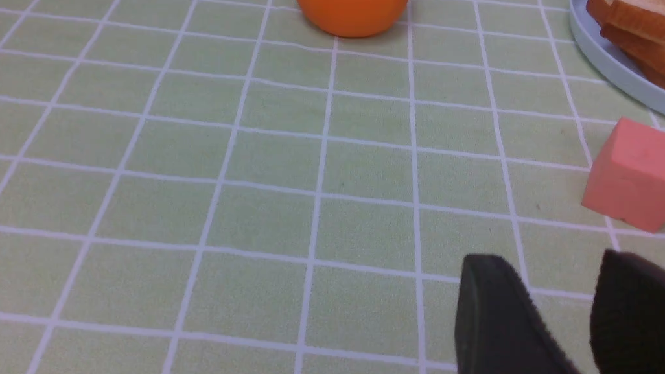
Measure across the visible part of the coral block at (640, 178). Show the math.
Actual size ≈ 4.7 cm
Endpoints: (624, 221), (659, 131)
Size in the image = √((659 - 624)² + (221 - 131)²) = 97 px
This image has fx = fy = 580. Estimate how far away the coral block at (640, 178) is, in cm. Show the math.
Depth = focal length · actual size / size in the image = 580 · 4.7 / 97 = 28.1 cm
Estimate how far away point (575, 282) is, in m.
0.264
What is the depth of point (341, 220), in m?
0.276
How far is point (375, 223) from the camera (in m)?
0.277
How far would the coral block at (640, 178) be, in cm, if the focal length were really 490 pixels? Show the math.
Depth = focal length · actual size / size in the image = 490 · 4.7 / 97 = 23.7 cm
